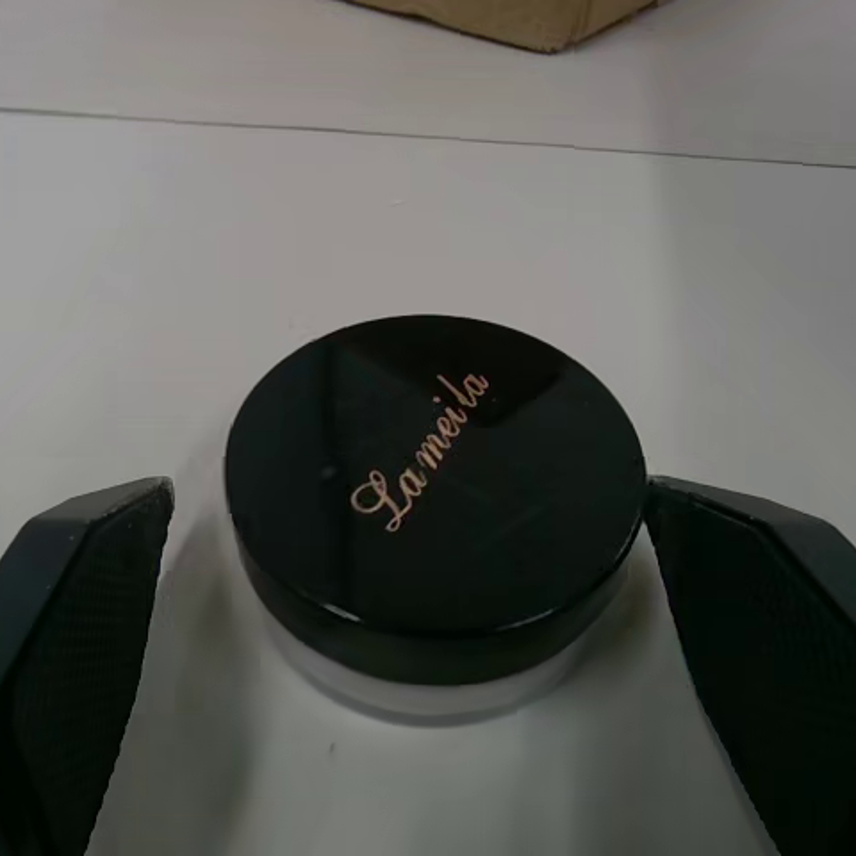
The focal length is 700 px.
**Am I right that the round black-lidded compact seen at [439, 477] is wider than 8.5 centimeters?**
Nope

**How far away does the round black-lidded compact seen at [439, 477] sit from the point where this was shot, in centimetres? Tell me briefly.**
The round black-lidded compact seen at [439, 477] sits 8.3 centimeters from the camera.

